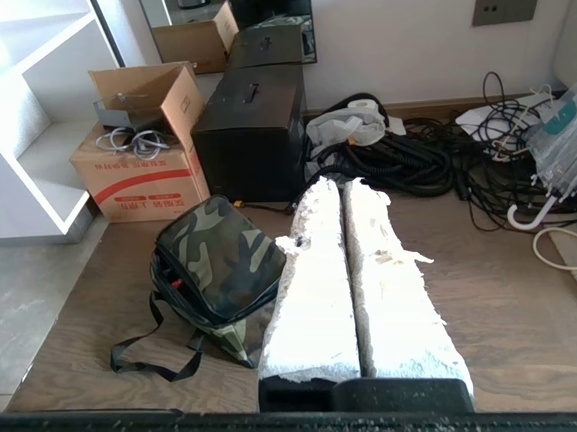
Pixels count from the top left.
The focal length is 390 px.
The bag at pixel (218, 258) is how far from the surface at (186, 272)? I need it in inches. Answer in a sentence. Measured point to point, the surface at (186, 272) and the bag at pixel (218, 258) are 2.7 inches apart.
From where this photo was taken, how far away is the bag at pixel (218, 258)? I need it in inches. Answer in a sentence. The camera is separated from the bag at pixel (218, 258) by 30.6 inches.
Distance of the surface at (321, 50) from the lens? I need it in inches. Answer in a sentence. Along the camera's viewing axis, the surface at (321, 50) is 47.9 inches out.
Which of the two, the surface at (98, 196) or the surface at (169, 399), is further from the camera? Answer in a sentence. In terms of distance to the camera, between the surface at (98, 196) and the surface at (169, 399) the larger belongs to the surface at (98, 196).
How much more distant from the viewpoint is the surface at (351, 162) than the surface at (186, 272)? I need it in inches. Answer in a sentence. Subtracting the depth of the surface at (186, 272) from that of the surface at (351, 162) gives 14.4 inches.
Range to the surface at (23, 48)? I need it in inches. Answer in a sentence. The distance from the camera to the surface at (23, 48) is 38.0 inches.
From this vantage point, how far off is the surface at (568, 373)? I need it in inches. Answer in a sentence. The distance between the lens and the surface at (568, 373) is 26.9 inches.
